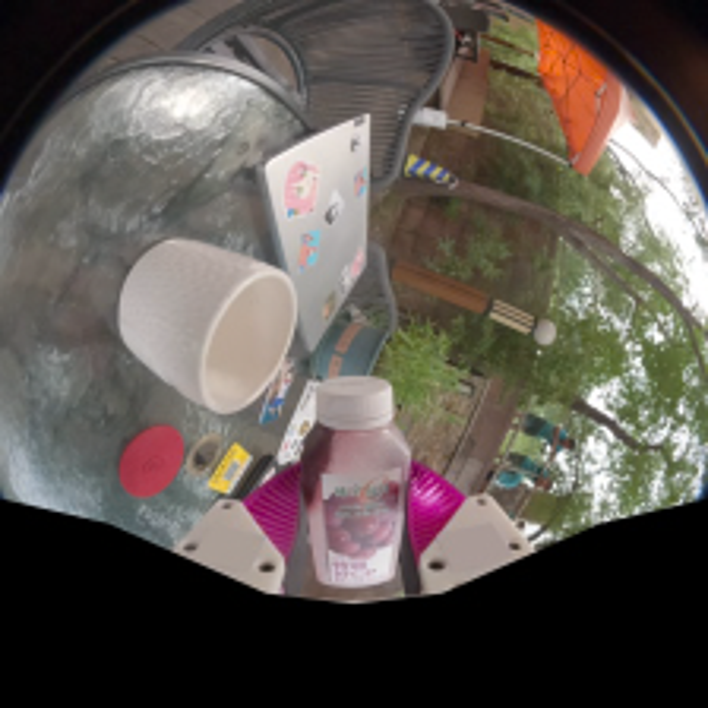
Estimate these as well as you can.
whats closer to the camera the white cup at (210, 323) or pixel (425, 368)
the white cup at (210, 323)

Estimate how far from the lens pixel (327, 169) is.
about 26.5 centimetres

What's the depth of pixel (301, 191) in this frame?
about 24.7 centimetres

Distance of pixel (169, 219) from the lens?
about 14.5 centimetres

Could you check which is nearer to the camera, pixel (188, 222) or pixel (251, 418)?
pixel (188, 222)

